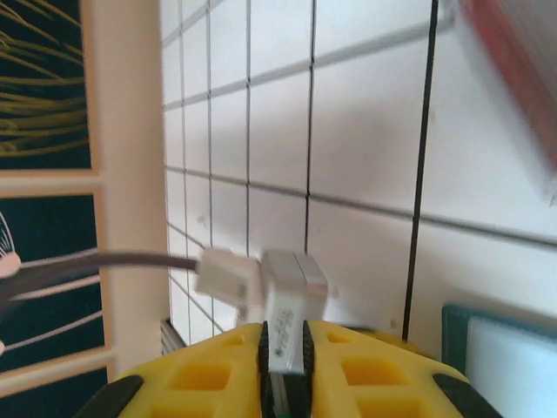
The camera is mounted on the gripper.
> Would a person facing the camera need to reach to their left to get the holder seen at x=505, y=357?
Yes
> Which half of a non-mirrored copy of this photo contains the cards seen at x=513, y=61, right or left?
Right
